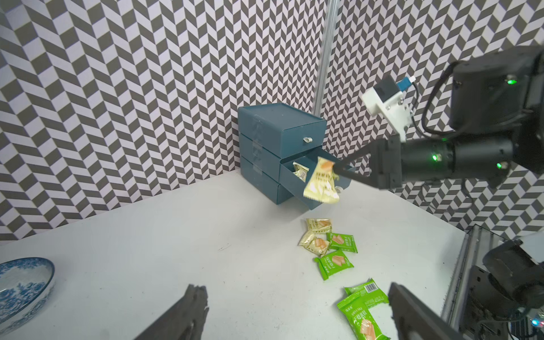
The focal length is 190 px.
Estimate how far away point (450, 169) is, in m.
0.237
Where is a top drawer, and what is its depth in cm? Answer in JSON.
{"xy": [288, 131], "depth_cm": 49.8}
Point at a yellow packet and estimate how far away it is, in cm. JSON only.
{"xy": [320, 225], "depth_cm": 52.7}
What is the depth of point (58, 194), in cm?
43.3
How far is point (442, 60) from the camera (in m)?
0.577
